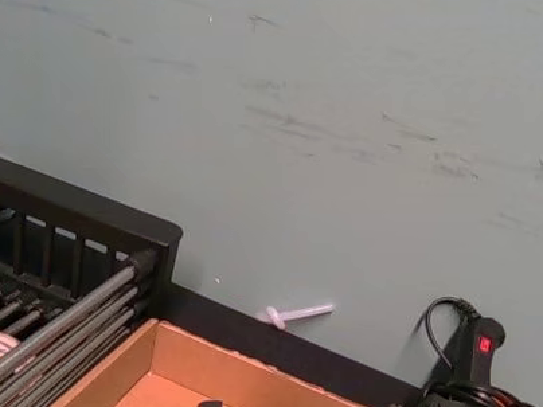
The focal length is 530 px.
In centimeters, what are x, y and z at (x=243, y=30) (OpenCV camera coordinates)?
(-1.8, -11.9, 38.2)

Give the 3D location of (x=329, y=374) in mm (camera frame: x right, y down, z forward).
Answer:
(43, 127, 383)

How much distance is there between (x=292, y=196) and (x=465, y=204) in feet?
0.411

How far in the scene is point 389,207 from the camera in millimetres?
374

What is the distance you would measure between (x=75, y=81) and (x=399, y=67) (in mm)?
258

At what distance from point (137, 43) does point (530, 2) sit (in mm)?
272

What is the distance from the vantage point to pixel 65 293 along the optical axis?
14.48 inches

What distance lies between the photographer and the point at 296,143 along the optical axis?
1.273 ft

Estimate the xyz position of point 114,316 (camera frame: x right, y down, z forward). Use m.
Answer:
(-0.091, 0.066, 0.310)

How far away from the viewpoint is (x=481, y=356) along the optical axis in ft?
1.084

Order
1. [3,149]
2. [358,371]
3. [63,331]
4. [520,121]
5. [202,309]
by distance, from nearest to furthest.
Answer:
[63,331] → [520,121] → [358,371] → [202,309] → [3,149]

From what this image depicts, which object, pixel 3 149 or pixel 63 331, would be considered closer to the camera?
pixel 63 331

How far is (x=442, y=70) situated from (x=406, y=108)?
0.032m

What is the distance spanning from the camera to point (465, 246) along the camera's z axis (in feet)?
1.183

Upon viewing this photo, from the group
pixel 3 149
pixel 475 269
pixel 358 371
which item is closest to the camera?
pixel 475 269

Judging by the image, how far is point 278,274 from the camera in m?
0.421

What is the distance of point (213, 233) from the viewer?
1.426 ft

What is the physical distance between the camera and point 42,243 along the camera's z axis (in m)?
0.393

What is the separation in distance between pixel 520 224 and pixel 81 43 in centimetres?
35.4

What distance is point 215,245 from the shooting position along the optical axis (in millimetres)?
437

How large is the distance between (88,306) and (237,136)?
0.594 ft

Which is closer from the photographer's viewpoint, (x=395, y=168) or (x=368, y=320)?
(x=395, y=168)

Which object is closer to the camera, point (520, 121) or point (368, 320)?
point (520, 121)
